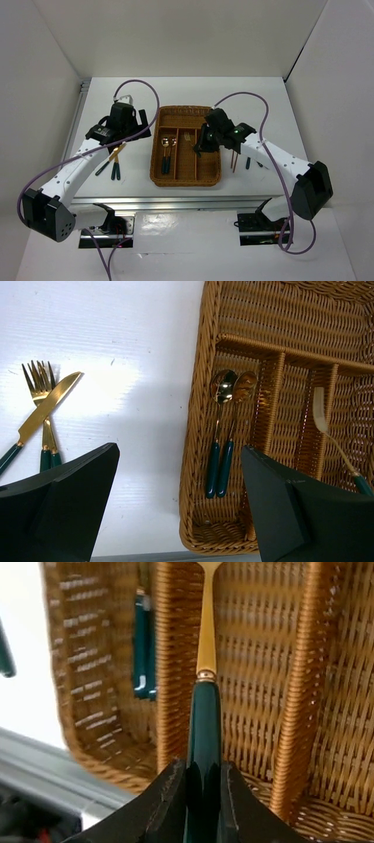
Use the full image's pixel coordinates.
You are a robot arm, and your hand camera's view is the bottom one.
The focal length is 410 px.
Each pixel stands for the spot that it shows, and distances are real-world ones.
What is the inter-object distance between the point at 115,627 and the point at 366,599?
19.1 cm

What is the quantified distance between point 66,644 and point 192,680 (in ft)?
0.323

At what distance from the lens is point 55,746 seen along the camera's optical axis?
0.454 meters

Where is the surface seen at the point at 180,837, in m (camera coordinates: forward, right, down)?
(0.122, -0.002, 0.041)

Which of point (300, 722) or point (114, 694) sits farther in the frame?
point (114, 694)

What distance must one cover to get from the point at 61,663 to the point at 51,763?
19.6cm

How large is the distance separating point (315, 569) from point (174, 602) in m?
0.088

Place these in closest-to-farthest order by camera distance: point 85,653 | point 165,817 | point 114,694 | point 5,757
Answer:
point 165,817, point 85,653, point 114,694, point 5,757

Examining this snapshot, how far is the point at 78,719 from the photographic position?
33.3cm

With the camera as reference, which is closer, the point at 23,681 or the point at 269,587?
the point at 269,587

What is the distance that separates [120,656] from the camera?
1.118 feet

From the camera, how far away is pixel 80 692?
329mm

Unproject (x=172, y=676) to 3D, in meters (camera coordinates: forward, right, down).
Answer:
(0.264, -0.009, -0.016)

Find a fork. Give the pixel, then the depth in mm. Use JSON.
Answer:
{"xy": [208, 626], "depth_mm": 174}

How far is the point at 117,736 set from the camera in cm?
35.9

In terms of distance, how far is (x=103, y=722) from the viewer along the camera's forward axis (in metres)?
0.354

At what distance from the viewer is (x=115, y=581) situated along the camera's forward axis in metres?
0.317

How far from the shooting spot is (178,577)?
0.794 ft
